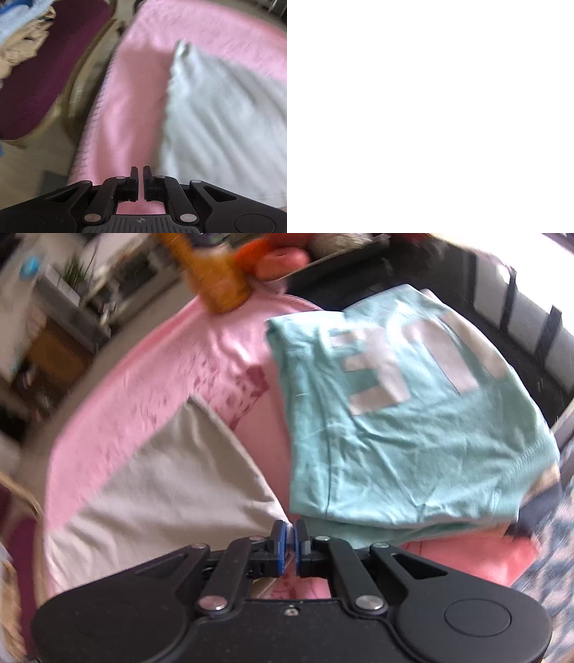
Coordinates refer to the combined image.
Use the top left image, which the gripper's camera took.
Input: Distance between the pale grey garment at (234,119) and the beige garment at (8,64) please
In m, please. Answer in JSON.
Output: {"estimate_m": 0.354}
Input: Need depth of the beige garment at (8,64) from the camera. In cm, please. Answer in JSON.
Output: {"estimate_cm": 17.6}
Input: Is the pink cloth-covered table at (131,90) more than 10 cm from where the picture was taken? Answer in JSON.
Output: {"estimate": true}
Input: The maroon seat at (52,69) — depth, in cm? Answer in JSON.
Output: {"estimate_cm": 20.3}
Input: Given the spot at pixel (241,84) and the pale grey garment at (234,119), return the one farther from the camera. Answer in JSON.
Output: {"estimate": "spot at pixel (241,84)"}
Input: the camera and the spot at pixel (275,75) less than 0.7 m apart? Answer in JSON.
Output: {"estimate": true}
